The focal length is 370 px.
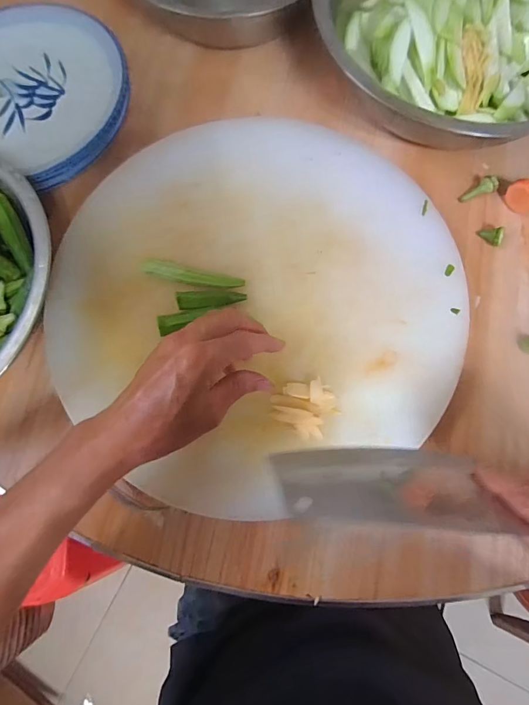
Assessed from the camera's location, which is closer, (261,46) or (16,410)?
(16,410)

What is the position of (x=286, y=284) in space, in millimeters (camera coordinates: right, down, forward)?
(22, -69, 374)

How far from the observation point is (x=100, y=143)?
0.416 metres

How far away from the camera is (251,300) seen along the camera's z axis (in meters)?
0.366

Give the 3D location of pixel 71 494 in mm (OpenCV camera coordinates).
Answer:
(-126, 93, 240)

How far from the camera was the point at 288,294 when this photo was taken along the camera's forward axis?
0.372 metres

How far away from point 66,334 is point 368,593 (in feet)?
1.242

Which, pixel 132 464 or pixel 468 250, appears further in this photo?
pixel 468 250

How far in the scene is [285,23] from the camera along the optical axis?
1.499ft

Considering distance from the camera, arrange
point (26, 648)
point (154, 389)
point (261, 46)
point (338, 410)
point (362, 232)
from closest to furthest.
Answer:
point (154, 389) → point (338, 410) → point (362, 232) → point (261, 46) → point (26, 648)

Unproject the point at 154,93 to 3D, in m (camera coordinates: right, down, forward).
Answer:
(-0.140, -0.329, 0.467)

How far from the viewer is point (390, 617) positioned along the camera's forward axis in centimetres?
36.8

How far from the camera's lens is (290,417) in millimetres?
339

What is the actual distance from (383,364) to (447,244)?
0.472 feet

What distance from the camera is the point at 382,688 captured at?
324 millimetres

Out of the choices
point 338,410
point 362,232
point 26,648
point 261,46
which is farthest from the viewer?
point 26,648

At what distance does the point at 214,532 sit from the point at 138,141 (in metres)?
0.457

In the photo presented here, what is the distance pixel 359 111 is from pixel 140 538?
1.763ft

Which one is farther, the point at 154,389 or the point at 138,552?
the point at 138,552

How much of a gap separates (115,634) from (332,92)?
50.03 inches

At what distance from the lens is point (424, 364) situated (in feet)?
1.158

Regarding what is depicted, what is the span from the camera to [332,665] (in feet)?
1.106

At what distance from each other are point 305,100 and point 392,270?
0.854 feet
